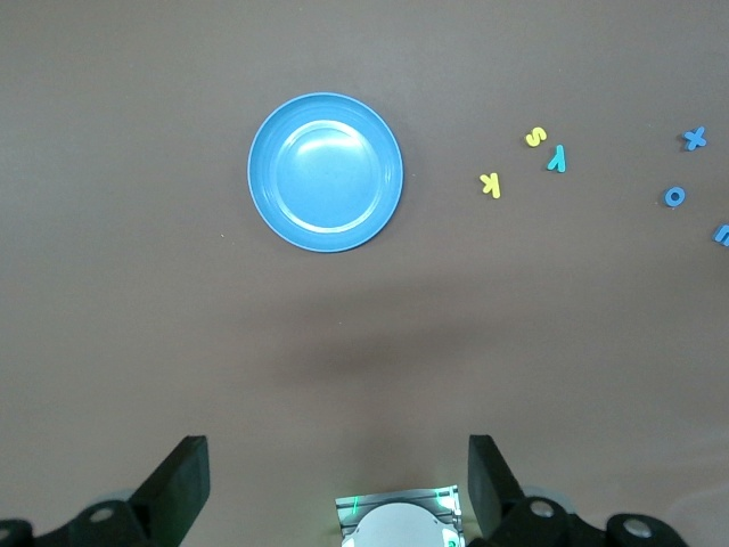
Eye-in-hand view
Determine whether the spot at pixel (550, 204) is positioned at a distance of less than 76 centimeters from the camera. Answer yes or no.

Yes.

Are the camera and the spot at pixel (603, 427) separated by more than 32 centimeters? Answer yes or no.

Yes.

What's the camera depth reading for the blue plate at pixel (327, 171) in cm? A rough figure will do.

57 centimeters.

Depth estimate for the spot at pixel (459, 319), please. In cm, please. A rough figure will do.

62 centimeters.

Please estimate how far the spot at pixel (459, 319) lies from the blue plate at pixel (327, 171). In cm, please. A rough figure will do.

27 centimeters.

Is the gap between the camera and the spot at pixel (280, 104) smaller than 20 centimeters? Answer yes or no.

No.

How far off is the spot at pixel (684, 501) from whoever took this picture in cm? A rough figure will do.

68 centimeters.

